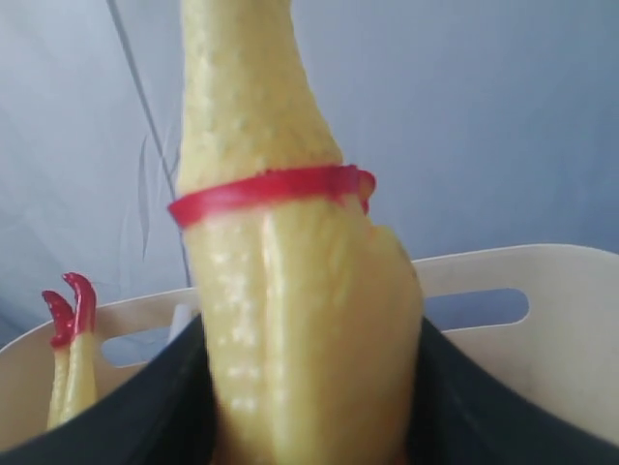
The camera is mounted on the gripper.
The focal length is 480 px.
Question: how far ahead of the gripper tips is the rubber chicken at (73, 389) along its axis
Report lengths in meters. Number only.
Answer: 0.128

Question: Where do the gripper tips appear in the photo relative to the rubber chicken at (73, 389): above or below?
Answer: above

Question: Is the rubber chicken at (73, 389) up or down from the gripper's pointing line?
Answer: down

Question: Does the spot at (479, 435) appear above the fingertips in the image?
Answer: no

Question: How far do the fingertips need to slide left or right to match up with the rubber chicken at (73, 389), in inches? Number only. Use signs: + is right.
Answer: -5.3

